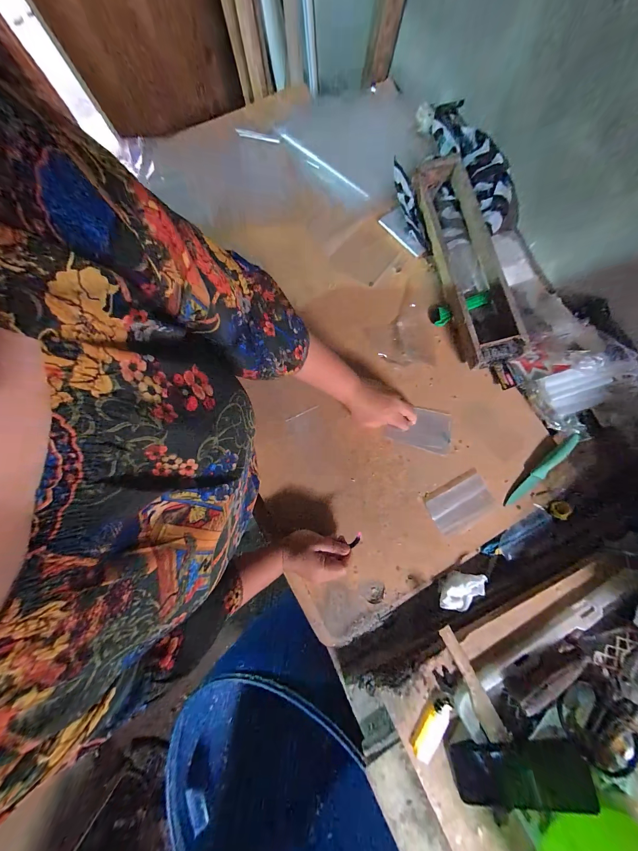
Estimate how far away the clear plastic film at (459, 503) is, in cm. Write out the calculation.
Edges: (431, 520), (487, 488)
Physical size across the line of sight ≈ 11.0 cm
Size in the image = √((487 - 431)² + (520 - 488)²) = 64 px
Focal length ≈ 270 px
Depth = focal length · physical size / size in the image = 270 · 11.0 / 64 = 46.4 cm
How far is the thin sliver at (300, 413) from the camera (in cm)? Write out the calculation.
Edges: (286, 421), (318, 406)
Physical size across the line of sight ≈ 6.5 cm
Size in the image = √((318 - 286)² + (421 - 406)²) = 35 px
Depth = focal length · physical size / size in the image = 270 · 6.5 / 35 = 50.1 cm
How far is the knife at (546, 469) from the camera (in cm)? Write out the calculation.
Edges: (507, 506), (579, 434)
Physical size across the line of sight ≈ 17.5 cm
Size in the image = √((579 - 507)² + (506 - 434)²) = 102 px
Depth = focal length · physical size / size in the image = 270 · 17.5 / 102 = 46.3 cm
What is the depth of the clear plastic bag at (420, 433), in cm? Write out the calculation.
Edges: (386, 430), (450, 447)
Physical size across the line of sight ≈ 11.9 cm
Size in the image = √((450 - 386)² + (447 - 430)²) = 66 px
Depth = focal length · physical size / size in the image = 270 · 11.9 / 66 = 48.7 cm
